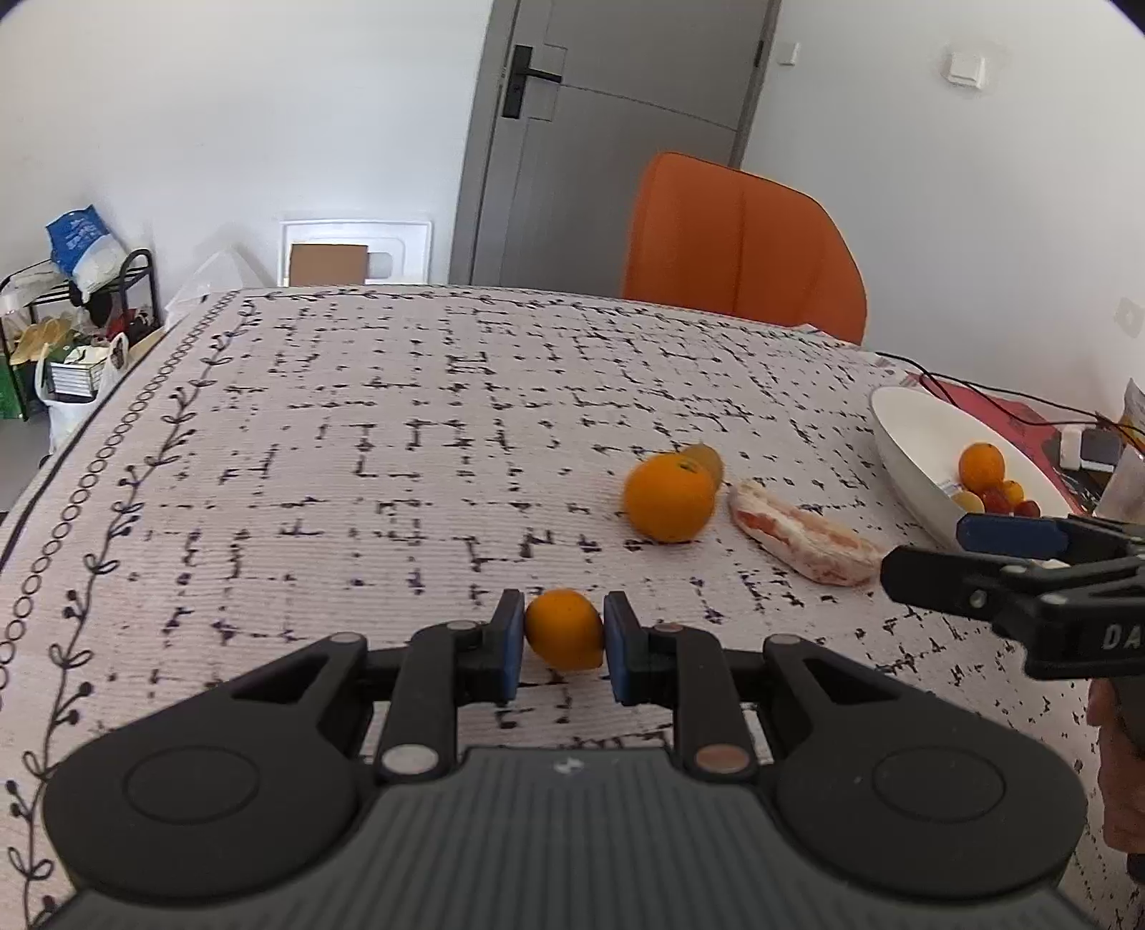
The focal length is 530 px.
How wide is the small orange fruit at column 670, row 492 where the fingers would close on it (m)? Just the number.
0.038
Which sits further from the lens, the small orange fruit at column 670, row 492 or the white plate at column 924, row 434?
white plate
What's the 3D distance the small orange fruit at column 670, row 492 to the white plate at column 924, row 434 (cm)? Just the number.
27.7
